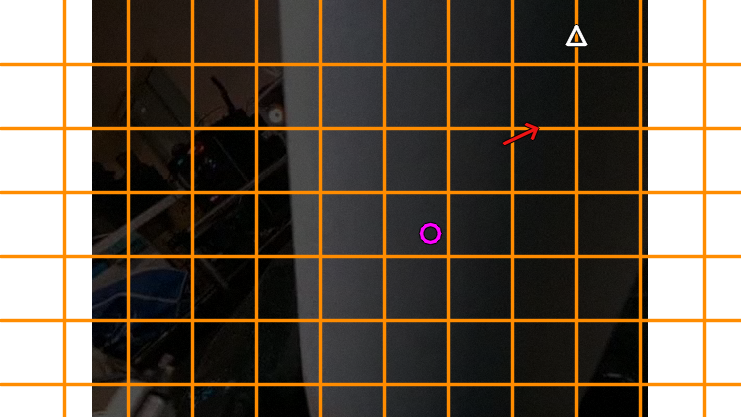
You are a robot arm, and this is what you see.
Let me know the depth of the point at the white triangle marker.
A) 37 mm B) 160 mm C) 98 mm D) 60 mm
A
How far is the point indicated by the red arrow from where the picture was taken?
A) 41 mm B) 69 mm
A
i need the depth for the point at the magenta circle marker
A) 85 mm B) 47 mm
B
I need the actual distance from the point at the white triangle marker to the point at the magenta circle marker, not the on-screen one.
24 mm
